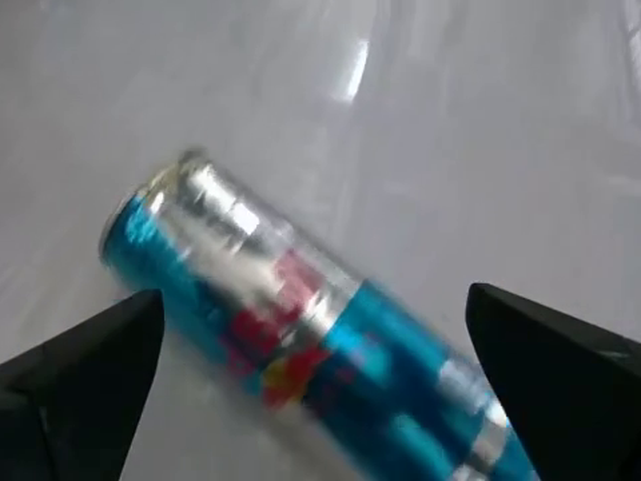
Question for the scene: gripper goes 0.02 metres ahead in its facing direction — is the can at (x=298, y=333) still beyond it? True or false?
false
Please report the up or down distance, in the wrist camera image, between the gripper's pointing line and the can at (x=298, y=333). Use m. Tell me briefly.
Just 0.012 metres down.
